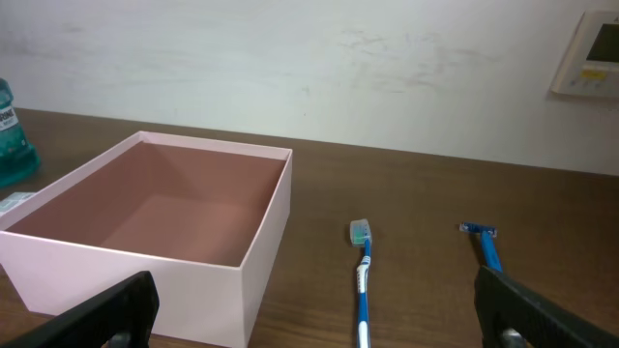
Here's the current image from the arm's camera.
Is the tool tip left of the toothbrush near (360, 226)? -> Yes.
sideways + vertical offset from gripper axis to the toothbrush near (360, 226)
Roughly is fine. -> Right by 6 cm, down by 14 cm.
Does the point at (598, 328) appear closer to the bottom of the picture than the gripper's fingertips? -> Yes.
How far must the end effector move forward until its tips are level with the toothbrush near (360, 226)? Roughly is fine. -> Approx. 24 cm.
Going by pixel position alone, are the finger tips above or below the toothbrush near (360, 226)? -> Below.
